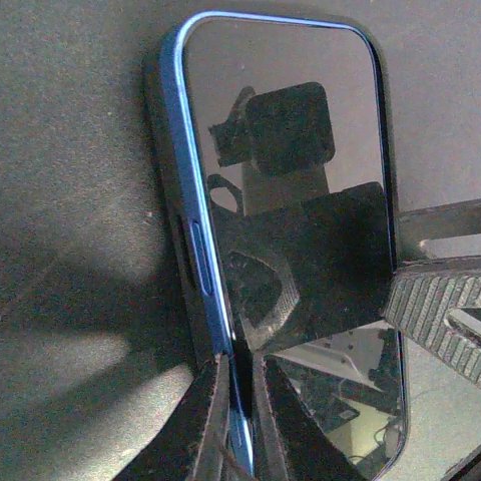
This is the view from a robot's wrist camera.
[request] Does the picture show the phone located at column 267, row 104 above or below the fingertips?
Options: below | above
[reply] above
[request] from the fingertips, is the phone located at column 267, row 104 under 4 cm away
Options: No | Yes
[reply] No
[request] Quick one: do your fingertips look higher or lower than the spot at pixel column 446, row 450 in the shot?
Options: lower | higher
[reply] higher
